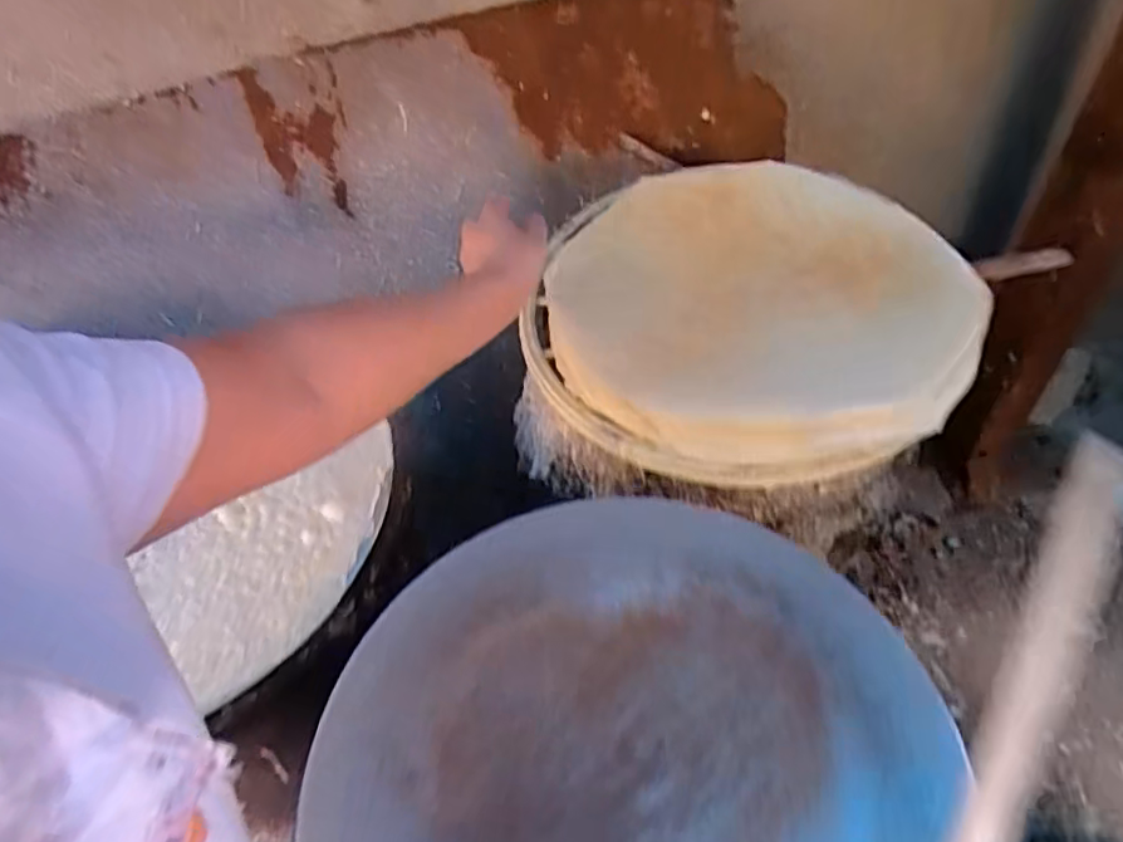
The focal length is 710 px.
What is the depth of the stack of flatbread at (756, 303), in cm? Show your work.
Endpoints: (518, 324), (988, 324)
True size ≈ 42.9 cm
Size in pixels = 988 - 518 = 470 px
Depth = focal length * true size / size in pixels = 710 * 42.9 / 470 = 64.8 cm
